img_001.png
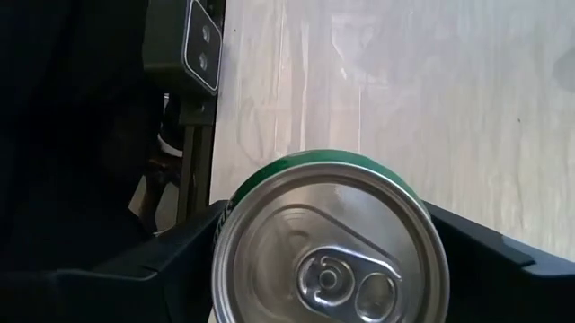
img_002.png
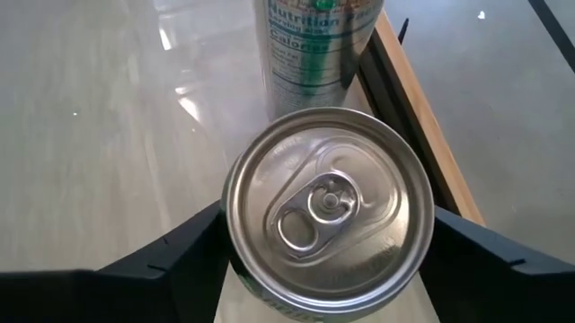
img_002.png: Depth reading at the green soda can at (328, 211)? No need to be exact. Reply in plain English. The estimated depth of the green soda can at (328, 211) from the camera is 8 cm.
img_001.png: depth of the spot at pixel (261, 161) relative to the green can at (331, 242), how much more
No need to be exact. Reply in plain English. The depth of the spot at pixel (261, 161) exceeds that of the green can at (331, 242) by 12 cm.
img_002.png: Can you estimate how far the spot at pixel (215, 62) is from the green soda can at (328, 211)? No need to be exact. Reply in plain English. The real-world distance between the green soda can at (328, 211) and the spot at pixel (215, 62) is approximately 19 cm.
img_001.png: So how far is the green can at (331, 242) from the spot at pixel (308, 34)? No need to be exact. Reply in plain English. distance from the green can at (331, 242) to the spot at pixel (308, 34) is roughly 17 cm
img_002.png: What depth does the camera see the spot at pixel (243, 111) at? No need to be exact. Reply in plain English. From the lens, the spot at pixel (243, 111) is about 22 cm away.
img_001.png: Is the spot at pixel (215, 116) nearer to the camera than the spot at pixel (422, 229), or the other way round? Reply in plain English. Comparing the spot at pixel (422, 229) with the spot at pixel (215, 116), the nearer to the camera is the spot at pixel (422, 229).
